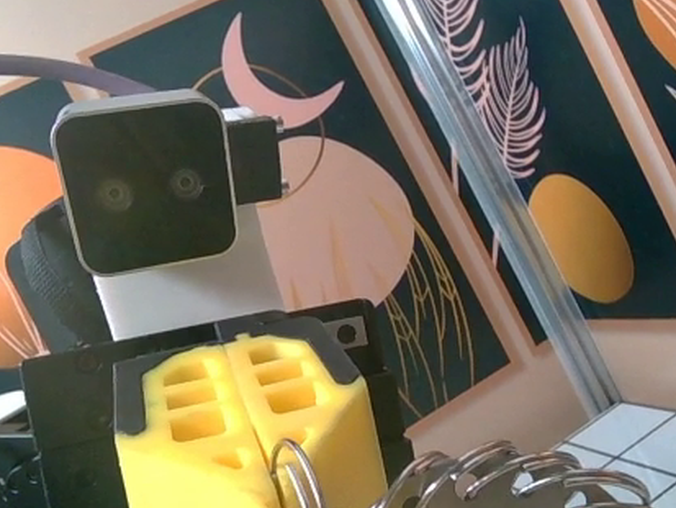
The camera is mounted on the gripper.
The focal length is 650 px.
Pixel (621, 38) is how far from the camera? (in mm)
About 638 mm

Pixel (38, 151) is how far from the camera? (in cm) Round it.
About 77 cm

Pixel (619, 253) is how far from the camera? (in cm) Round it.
About 78 cm

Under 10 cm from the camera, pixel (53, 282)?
Nope

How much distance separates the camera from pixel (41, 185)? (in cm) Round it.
About 76 cm

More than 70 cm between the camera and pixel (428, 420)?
Yep

